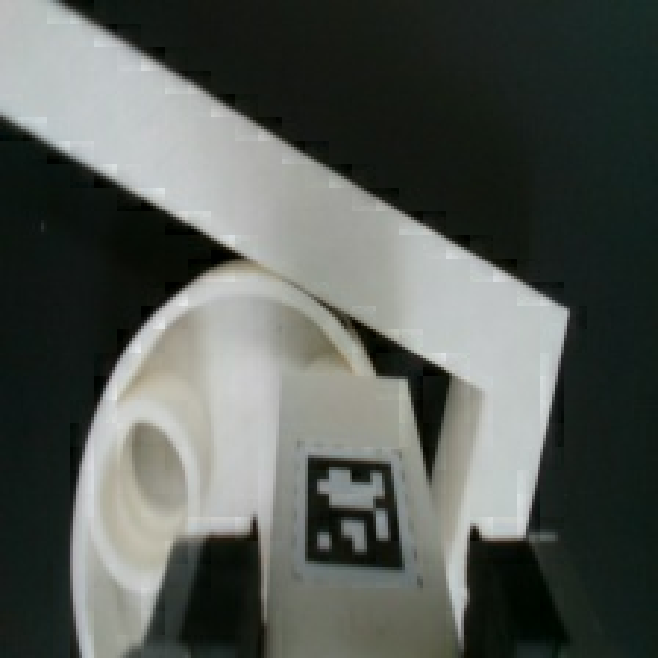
Query: Is the spot at pixel (524, 359) located more distant from the camera compared to the spot at pixel (591, 459)?
[1] Yes
[2] No
Result: [2]
Query: What's the spatial distance between the spot at pixel (298, 192) and the spot at pixel (424, 374)?
[1] 0.029 m
[2] 0.064 m
Result: [2]
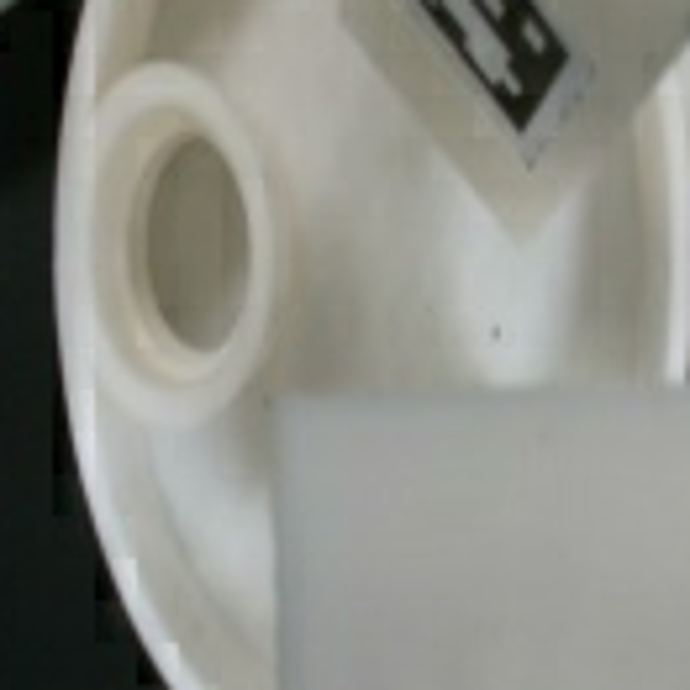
Query: What's the spatial distance between the spot at pixel (250, 118) and the spot at pixel (7, 44)?
[1] 0.031 m
[2] 0.048 m
Result: [2]
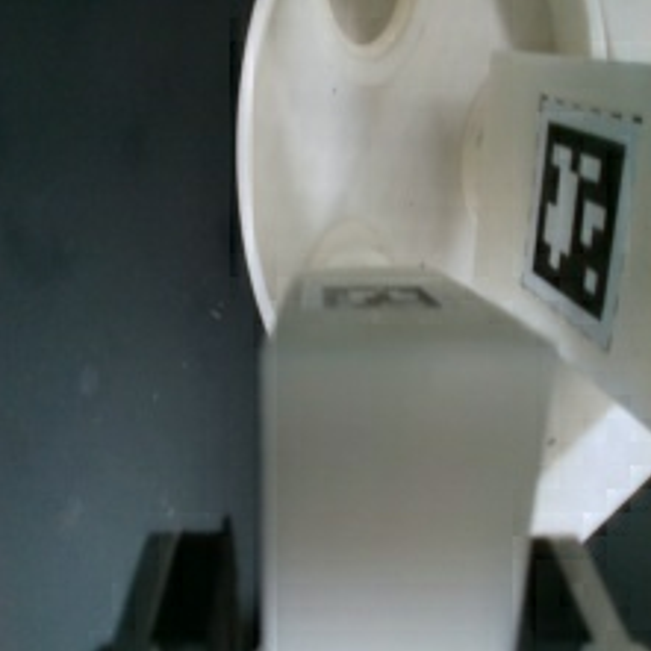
Query: What's the spatial distance between the spot at pixel (490, 78) and the spot at pixel (81, 304)?
[1] 0.135 m
[2] 0.066 m
[3] 0.032 m
[4] 0.277 m
Result: [1]
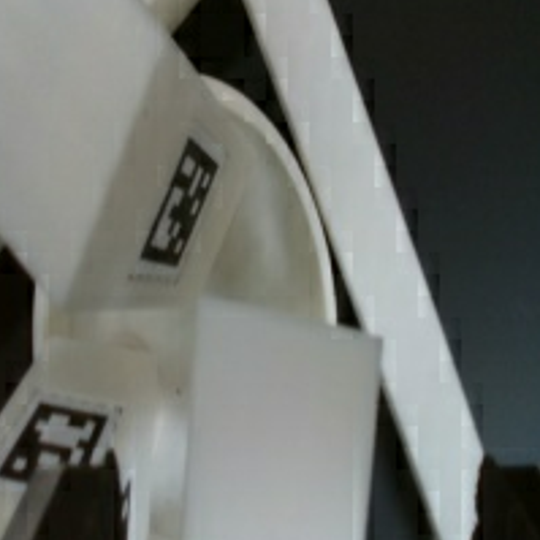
Query: What's the spatial distance between the spot at pixel (337, 251) and the spot at pixel (226, 261)?
[1] 0.045 m
[2] 0.021 m
Result: [1]
